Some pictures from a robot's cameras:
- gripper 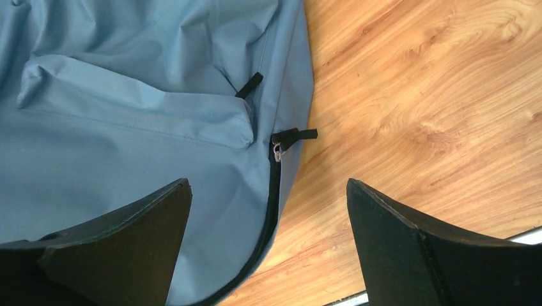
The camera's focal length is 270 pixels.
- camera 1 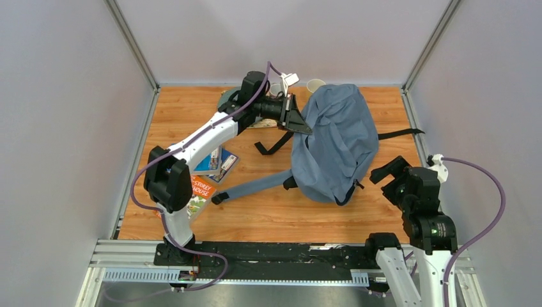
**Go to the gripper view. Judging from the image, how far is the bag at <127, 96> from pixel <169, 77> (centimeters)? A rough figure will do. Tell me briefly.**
The bag at <127, 96> and pixel <169, 77> sit about 4 cm from each other.

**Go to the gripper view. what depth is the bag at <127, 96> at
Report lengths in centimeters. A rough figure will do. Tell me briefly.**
Along the camera's viewing axis, the bag at <127, 96> is 26 cm out.

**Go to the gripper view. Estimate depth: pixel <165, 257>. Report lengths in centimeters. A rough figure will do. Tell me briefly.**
From where the picture was taken, pixel <165, 257> is about 11 cm away.

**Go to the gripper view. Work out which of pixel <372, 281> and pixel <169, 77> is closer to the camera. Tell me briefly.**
The nearer to the camera, of pixel <372, 281> and pixel <169, 77>, is pixel <372, 281>.

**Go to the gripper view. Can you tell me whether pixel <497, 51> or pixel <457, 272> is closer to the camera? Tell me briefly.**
Looking at pixel <497, 51> and pixel <457, 272>, what sits nearer the lens is pixel <457, 272>.

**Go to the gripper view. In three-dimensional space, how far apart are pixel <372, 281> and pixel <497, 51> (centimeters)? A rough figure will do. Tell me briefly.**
Measured point to point, pixel <372, 281> and pixel <497, 51> are 27 cm apart.

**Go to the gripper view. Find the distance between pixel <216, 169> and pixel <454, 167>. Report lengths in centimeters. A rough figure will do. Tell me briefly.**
Measured in 3D, the distance from pixel <216, 169> to pixel <454, 167> is 25 cm.

